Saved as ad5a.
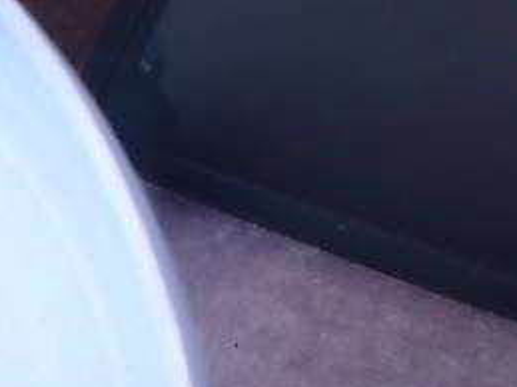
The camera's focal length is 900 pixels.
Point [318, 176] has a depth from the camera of 0.329 m.
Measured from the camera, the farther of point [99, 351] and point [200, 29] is point [200, 29].
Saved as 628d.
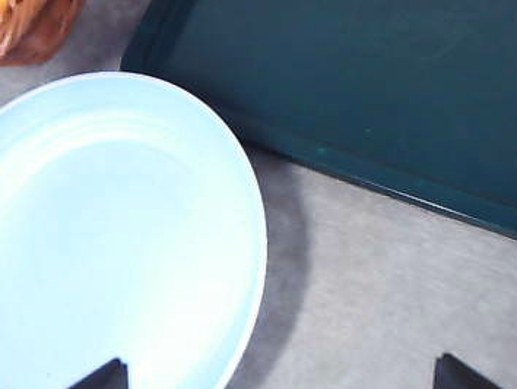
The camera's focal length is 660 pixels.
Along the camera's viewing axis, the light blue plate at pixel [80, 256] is 0.335 m out.
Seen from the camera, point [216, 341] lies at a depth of 0.294 m.
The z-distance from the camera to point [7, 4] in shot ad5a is 0.122 m.
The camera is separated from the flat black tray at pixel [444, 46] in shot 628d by 0.308 m.
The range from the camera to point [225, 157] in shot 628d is 0.313 m.
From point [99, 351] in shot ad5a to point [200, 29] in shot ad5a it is 0.254 m.
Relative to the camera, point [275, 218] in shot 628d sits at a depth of 0.308 m.
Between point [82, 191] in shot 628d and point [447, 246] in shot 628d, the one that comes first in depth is point [447, 246] in shot 628d.
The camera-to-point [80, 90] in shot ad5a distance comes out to 0.114 m.
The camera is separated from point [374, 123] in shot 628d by 0.305 m.
